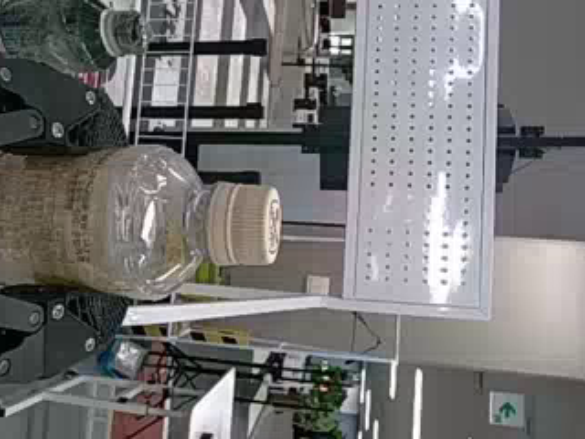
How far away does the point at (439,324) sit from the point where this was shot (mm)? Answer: 2112 mm
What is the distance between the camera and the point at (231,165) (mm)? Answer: 2332 mm
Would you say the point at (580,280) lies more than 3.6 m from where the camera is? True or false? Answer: False
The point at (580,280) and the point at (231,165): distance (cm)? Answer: 191.9 cm
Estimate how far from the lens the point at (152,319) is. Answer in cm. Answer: 34.2 cm
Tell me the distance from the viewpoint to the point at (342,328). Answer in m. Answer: 2.154 m
